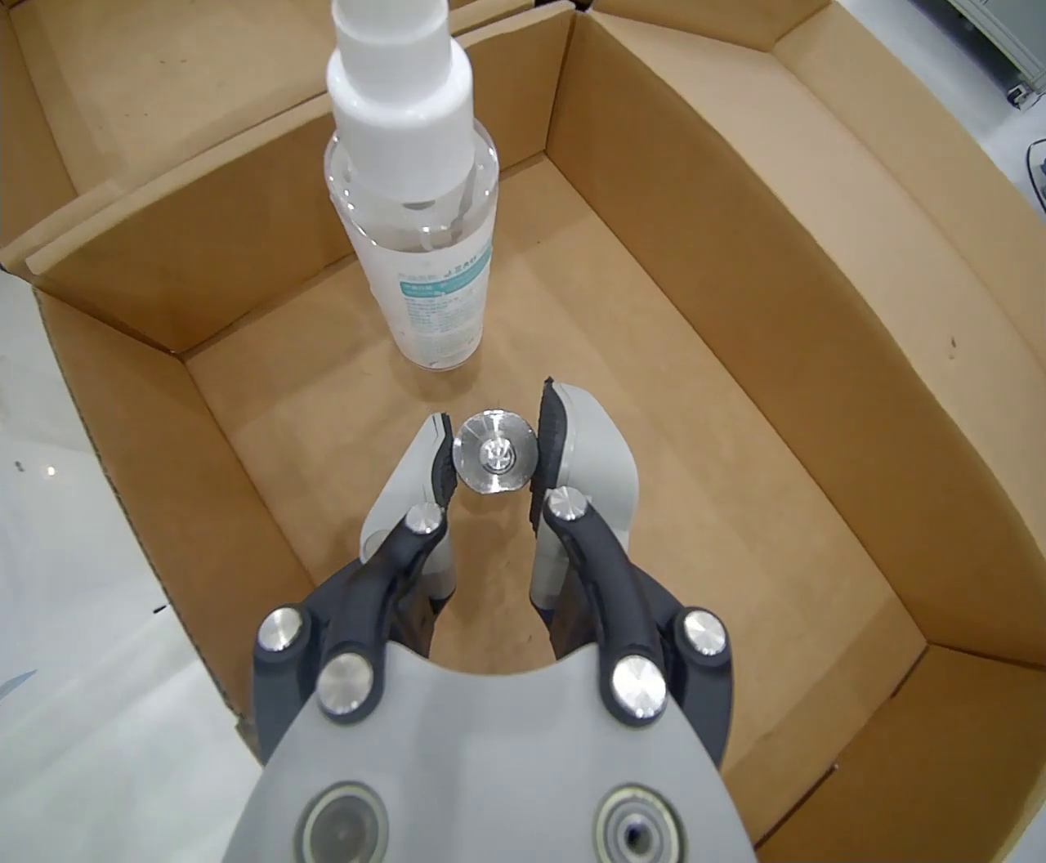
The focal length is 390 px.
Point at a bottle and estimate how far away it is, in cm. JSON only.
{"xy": [417, 220], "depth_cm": 8.5}
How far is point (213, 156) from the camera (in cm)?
11.6
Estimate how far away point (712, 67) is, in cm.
16.5
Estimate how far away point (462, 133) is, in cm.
7.4
